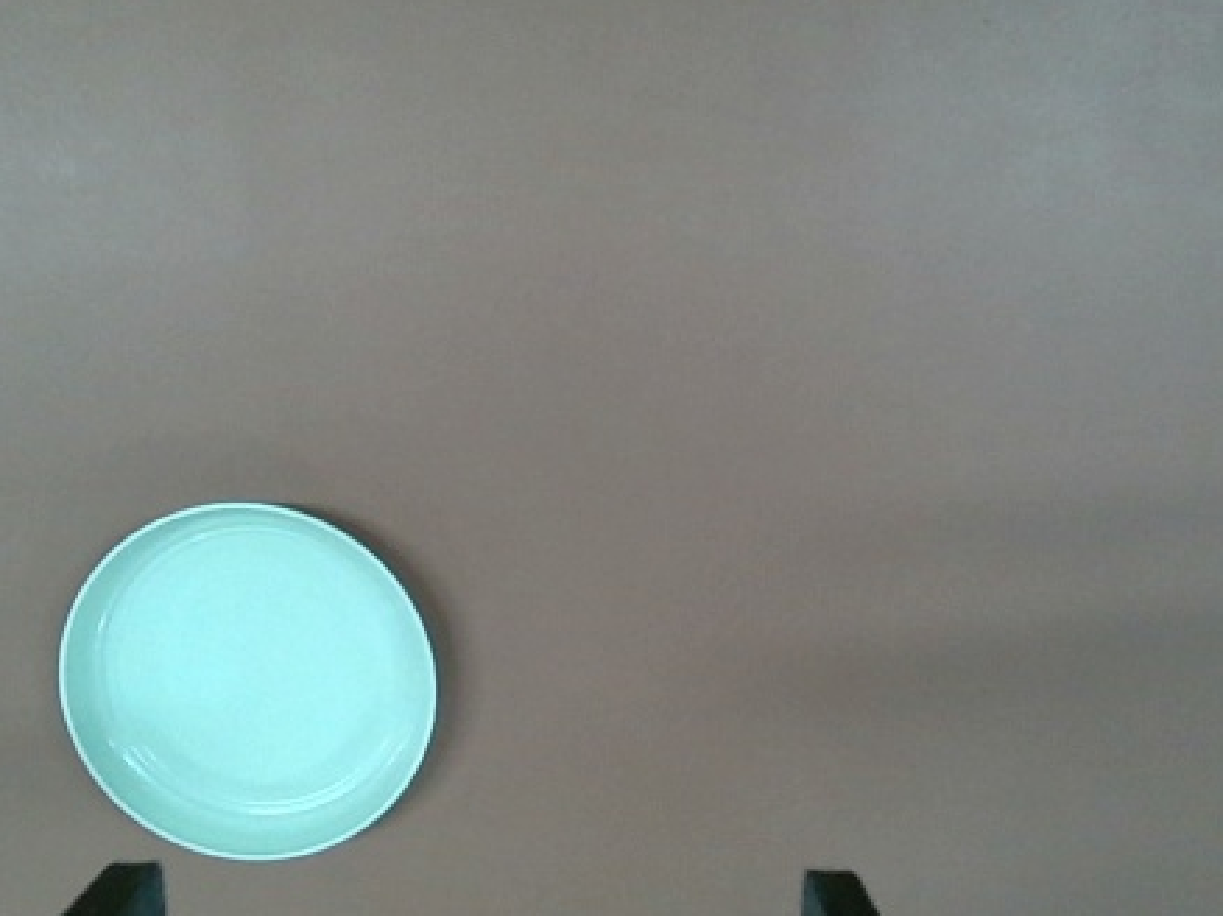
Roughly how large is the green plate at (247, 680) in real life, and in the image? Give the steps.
Physical span ≈ 19.9 cm
Edges: (60, 682), (436, 682)
Apparent span = 436 - 60 = 376 px
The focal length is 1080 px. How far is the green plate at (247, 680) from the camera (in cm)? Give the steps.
Distance = focal length * physical span / apparent span = 1080 * 19.9 / 376 = 57.2 cm
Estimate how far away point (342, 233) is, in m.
0.551
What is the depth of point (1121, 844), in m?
0.624
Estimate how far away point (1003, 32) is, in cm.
54.0
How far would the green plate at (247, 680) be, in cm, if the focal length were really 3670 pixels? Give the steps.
Distance = focal length * physical span / apparent span = 3670 * 19.9 / 376 = 194.2 cm
